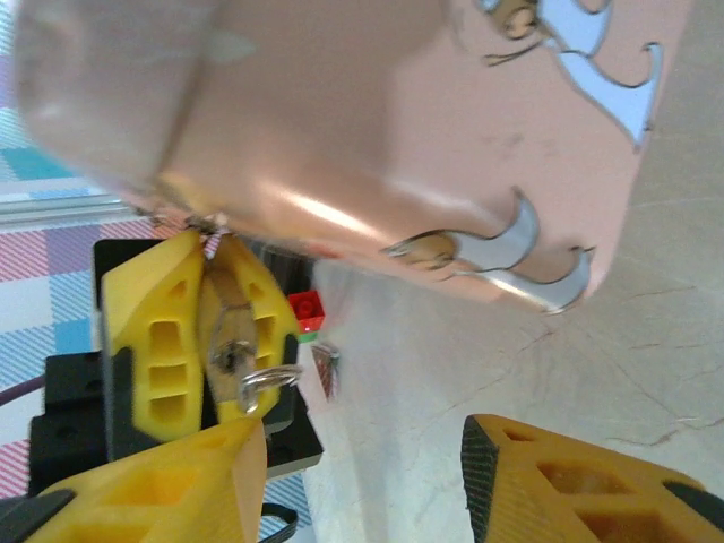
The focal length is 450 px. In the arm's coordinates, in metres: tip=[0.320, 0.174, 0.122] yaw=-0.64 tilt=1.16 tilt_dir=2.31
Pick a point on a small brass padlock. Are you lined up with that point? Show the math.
Small brass padlock: pixel (231, 330)
Spot straight below the gripper: (692, 342)
Offset right in the image ≈ -0.037 m
Offset up in the image ≈ 0.014 m
Image right, in the arm's axes = (cos(yaw), sin(yaw)) = (cos(-0.64), sin(-0.64)) = (0.802, -0.597)
Image up, in the arm's axes = (-sin(yaw), cos(yaw)) = (0.597, 0.802)
Move = offset right × image right + offset up × image up = -0.037 × (0.802, -0.597) + 0.014 × (0.597, 0.802) = (-0.021, 0.033) m
Target = tip + move = (0.320, 0.174) + (-0.021, 0.033) = (0.299, 0.207) m
Length of the move = √((-0.021)² + 0.033²) = 0.039 m
Lined up (within 0.02 m)? 0.039 ≥ 0.02, so no
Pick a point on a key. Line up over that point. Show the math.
Key: pixel (268, 378)
Spot straight below the gripper: (692, 342)
Offset right in the image ≈ -0.055 m
Offset up in the image ≈ -0.011 m
Image right, in the arm's axes = (cos(yaw), sin(yaw)) = (cos(-0.64), sin(-0.64)) = (0.802, -0.597)
Image up, in the arm's axes = (-sin(yaw), cos(yaw)) = (0.597, 0.802)
Move = offset right × image right + offset up × image up = -0.055 × (0.802, -0.597) + (-0.011) × (0.597, 0.802) = (-0.051, 0.024) m
Target = tip + move = (0.320, 0.174) + (-0.051, 0.024) = (0.269, 0.198) m
Length of the move = √((-0.051)² + 0.024²) = 0.056 m
Lined up before moving (within 0.02 m)? 0.056 ≥ 0.02, so no
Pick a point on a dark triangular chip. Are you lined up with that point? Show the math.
Dark triangular chip: pixel (329, 371)
Spot straight below the gripper: (692, 342)
Offset right in the image ≈ -0.319 m
Offset up in the image ≈ -0.165 m
Image right, in the arm's axes = (cos(yaw), sin(yaw)) = (cos(-0.64), sin(-0.64)) = (0.802, -0.597)
Image up, in the arm's axes = (-sin(yaw), cos(yaw)) = (0.597, 0.802)
Move = offset right × image right + offset up × image up = -0.319 × (0.802, -0.597) + (-0.165) × (0.597, 0.802) = (-0.354, 0.058) m
Target = tip + move = (0.320, 0.174) + (-0.354, 0.058) = (-0.034, 0.232) m
Length of the move = √((-0.354)² + 0.058²) = 0.359 m
Lined up (within 0.02 m)? 0.359 ≥ 0.02, so no
